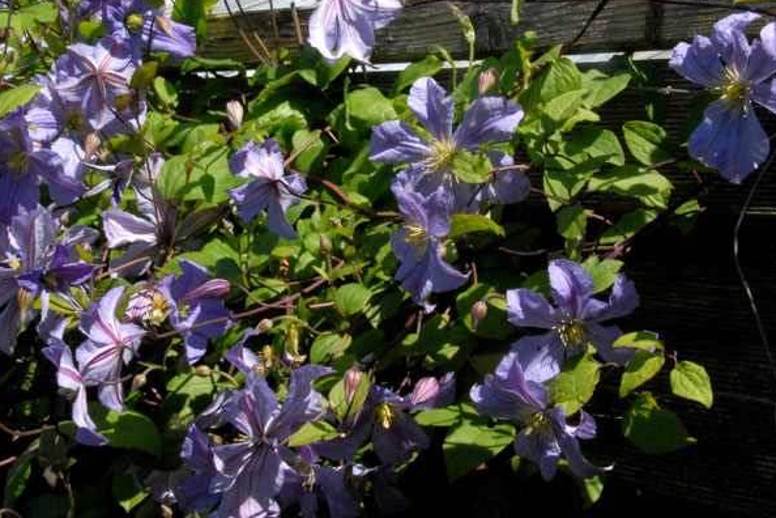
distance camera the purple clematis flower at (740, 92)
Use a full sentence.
The purple clematis flower at (740, 92) has a depth from the camera of 1.04 m.
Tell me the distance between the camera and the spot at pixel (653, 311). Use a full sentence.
In camera coordinates, the spot at pixel (653, 311) has a depth of 1.24 m.
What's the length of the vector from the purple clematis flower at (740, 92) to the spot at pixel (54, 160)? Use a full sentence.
The real-world distance between the purple clematis flower at (740, 92) and the spot at pixel (54, 160) is approximately 0.56 m.
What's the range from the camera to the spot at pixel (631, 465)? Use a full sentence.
The image puts the spot at pixel (631, 465) at a depth of 1.27 m.
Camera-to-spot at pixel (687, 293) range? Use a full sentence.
From the lens, the spot at pixel (687, 293) is about 1.23 m away.
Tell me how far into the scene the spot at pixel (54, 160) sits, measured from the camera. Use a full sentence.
The distance between the lens and the spot at pixel (54, 160) is 1.23 m.
